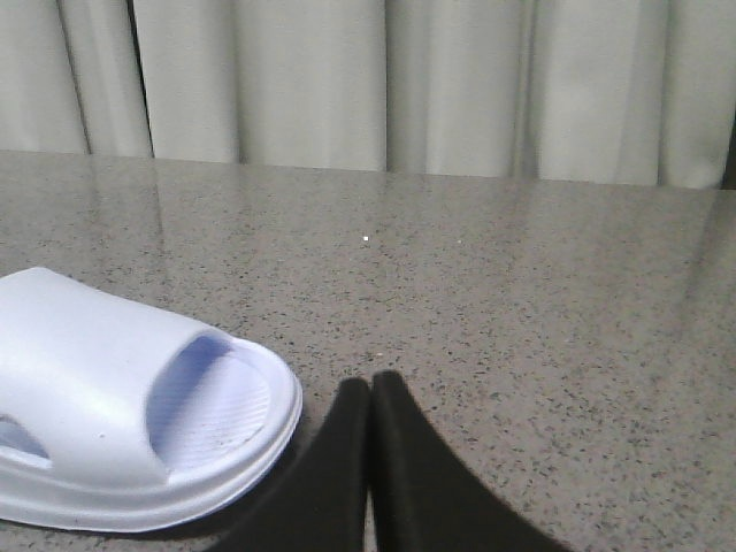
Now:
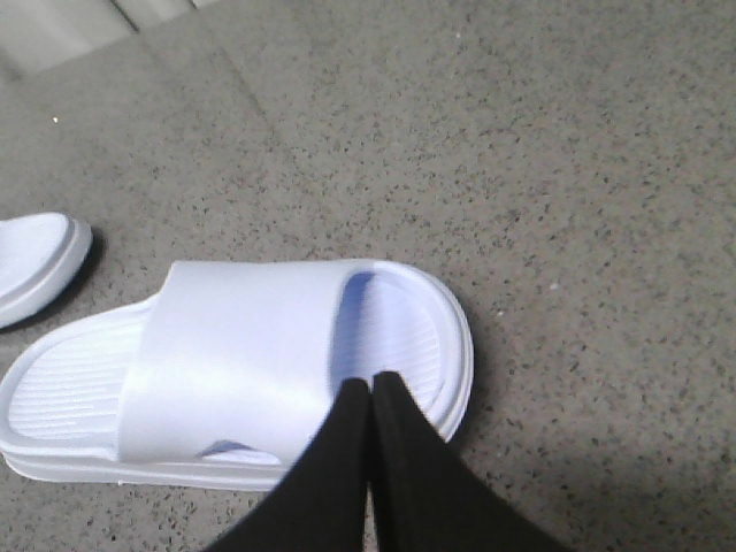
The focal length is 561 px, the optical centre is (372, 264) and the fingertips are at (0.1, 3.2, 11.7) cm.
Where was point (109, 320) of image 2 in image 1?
out of view
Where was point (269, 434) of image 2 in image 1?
[61, 421]
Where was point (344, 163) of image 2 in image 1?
[235, 285]
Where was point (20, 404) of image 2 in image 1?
out of view
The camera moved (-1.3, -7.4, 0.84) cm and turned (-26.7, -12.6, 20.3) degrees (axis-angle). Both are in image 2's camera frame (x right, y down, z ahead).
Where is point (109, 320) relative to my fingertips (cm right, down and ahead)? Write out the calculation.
In image 1: out of view, so can't triangulate
Depth by eye ≈ 27.6 cm
Right of the camera = (x − centre x) × depth ÷ focal length = (109 − 372) × 27.6 ÷ 561 = -12.9 cm
Down from the camera = (y − centre y) × depth ÷ focal length = (320 − 264) × 27.6 ÷ 561 = 2.8 cm
Offset = (right, down, depth) − fingertips = (-12.9, 2.8, 27.6) − (0.1, 3.2, 11.7) = (-13.0, -0.4, 15.9) cm
Between the fingers? no
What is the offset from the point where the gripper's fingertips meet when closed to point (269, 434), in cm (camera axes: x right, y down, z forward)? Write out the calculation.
In image 1: (61, 421)
Lens distortion: small
Without the rotation = (61, 421) rotated by (26.7, 12.6, -20.3) degrees = (237, 223)
Disparity in y = 223 − 434 = -211 px
Pixels from centre = 223 − 264 = -41 px
Depth = (focal length × move down − pixels from centre × move ahead) ÷ disparity = (561 × (-7.4) − (-41) × 0.84) ÷ (-211) = (-4151.4 − (-34.44)) ÷ (-211) = -4116.96 ÷ (-211) = 19.5 cm
Right of the camera = (x − centre x) × depth ÷ focal length = (269 − 372) × 19.5 ÷ 561 = -3.6 cm
Down from the camera = (y − centre y) × depth ÷ focal length = (434 − 264) × 19.5 ÷ 561 = 5.9 cm
Offset = (right, down, depth) − fingertips = (-3.6, 5.9, 19.5) − (0.1, 3.2, 11.7) = (-3.7, 2.7, 7.8) cm
Between the fingers? no
